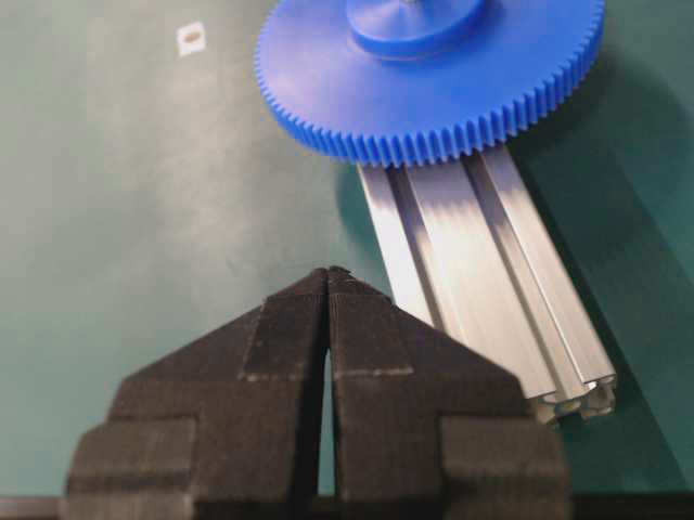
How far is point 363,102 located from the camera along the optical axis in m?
0.283

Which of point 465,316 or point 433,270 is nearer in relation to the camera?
point 465,316

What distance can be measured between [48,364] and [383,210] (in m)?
0.168

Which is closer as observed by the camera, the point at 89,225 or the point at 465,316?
the point at 465,316

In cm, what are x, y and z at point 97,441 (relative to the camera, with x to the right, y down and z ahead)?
(-2.9, 2.0, 8.3)

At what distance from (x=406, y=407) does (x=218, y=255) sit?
0.252 metres

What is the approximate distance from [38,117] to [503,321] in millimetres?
339

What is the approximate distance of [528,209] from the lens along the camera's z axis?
0.861 feet

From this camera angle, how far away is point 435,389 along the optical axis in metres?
0.091

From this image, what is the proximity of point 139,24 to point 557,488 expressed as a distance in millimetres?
468

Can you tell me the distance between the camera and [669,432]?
22.9cm

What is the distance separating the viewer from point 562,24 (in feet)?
0.909

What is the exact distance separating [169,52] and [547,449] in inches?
16.39

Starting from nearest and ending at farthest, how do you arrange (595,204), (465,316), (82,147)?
(465,316), (595,204), (82,147)

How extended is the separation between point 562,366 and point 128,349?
185 mm

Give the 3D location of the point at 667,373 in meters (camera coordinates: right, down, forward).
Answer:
(0.111, 0.035, 0.240)

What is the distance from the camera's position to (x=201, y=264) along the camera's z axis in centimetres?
33.0

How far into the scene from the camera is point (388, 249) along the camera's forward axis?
26.8 cm

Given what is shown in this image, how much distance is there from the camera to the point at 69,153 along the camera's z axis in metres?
0.410

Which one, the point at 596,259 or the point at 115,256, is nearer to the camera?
the point at 596,259

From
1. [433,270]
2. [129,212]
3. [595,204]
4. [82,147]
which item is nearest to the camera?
[433,270]

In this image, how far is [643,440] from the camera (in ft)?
0.752

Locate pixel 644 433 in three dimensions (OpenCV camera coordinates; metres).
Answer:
(0.099, 0.053, 0.230)
